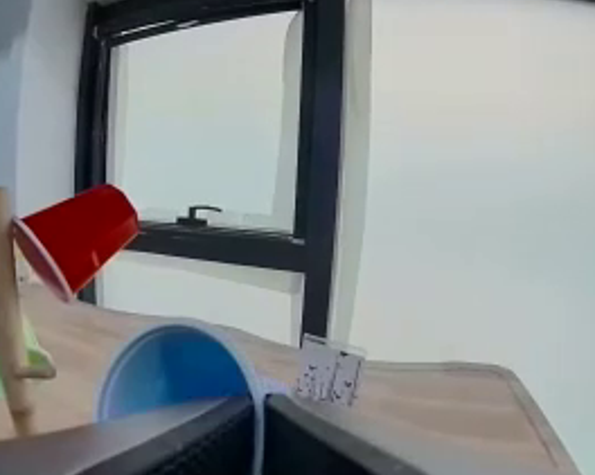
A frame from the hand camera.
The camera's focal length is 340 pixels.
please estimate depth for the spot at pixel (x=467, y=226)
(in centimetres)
about 92.7 cm
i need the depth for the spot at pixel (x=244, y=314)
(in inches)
about 43.5 in
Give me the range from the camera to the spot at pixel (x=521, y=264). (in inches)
about 35.5 in
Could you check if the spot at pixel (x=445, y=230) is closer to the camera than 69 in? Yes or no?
yes
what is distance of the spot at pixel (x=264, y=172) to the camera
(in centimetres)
about 106.0 cm
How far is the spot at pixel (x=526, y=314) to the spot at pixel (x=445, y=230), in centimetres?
about 35.3 cm
